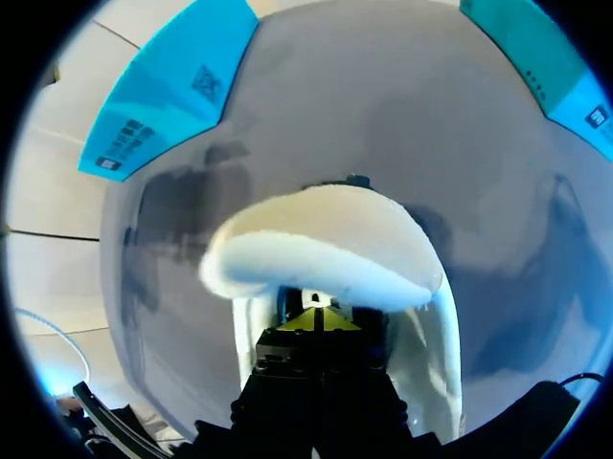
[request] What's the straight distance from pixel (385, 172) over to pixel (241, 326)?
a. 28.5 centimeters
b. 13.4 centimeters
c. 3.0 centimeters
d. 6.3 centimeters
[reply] b
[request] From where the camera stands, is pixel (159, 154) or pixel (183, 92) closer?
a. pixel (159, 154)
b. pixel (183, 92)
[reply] b
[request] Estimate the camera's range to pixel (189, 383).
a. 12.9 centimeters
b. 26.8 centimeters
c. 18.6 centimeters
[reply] c
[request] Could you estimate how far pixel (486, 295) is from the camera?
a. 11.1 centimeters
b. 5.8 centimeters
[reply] a
